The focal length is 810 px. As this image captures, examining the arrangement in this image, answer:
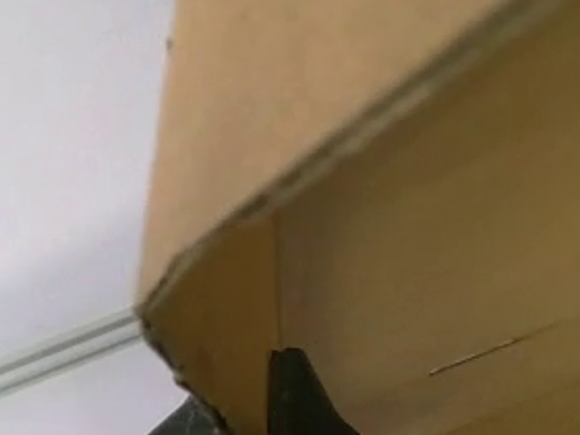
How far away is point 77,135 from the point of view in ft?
2.096

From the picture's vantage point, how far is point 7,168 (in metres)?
0.634

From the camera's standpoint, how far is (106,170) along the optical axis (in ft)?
2.225

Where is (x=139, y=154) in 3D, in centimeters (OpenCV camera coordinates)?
(-12.5, -5.2, 67.6)

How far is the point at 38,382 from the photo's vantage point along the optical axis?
80.5 centimetres

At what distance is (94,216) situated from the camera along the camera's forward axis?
711 mm

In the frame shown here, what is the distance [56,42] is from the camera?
1.873 feet

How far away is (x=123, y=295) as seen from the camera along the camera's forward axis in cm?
81.1

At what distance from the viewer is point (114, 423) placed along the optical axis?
820 mm

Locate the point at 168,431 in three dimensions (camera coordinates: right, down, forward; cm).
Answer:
(-1.5, 2.7, 10.0)

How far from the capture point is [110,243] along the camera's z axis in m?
0.745

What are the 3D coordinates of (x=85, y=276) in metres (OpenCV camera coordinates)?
(-0.194, 0.057, 0.764)
